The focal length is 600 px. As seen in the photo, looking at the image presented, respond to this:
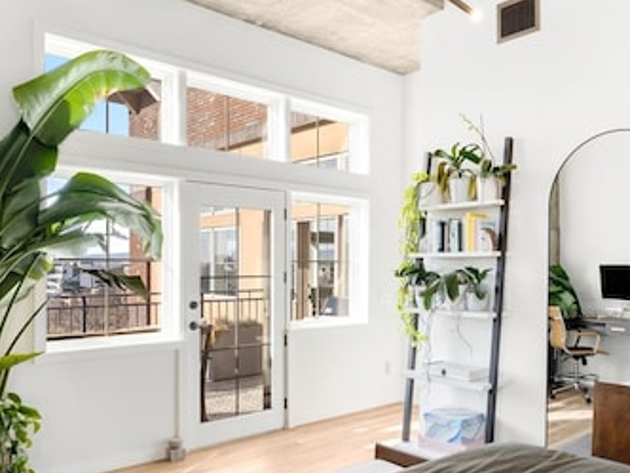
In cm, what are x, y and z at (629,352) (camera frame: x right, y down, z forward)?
(158, 58, 277)

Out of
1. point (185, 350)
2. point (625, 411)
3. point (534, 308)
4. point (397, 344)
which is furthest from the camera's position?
point (397, 344)

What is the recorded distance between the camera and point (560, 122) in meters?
3.20

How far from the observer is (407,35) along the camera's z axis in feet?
14.6

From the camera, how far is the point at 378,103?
515cm

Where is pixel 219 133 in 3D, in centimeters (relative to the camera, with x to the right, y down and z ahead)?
(-64, -71, 440)

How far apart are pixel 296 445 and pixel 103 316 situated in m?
1.50

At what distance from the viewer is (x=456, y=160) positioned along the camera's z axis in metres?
3.57

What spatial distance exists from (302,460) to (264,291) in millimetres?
1279

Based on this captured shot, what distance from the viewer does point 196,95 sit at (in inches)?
171

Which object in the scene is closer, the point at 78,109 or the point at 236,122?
the point at 78,109

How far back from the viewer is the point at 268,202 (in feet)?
14.7

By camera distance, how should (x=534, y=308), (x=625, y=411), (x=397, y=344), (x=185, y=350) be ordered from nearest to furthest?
(x=625, y=411) → (x=534, y=308) → (x=185, y=350) → (x=397, y=344)

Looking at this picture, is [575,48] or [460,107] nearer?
[575,48]

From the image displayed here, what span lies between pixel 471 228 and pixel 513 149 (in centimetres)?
54

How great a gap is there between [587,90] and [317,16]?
1.99 metres

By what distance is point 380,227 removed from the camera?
16.8 ft

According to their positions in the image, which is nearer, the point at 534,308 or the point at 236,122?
the point at 534,308

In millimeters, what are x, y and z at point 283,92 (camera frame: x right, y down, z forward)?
(-203, -1059, 4571)

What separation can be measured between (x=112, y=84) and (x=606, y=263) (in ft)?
8.90

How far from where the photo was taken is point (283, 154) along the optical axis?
15.2 ft

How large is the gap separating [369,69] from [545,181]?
2292mm

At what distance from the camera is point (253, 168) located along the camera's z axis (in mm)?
4417
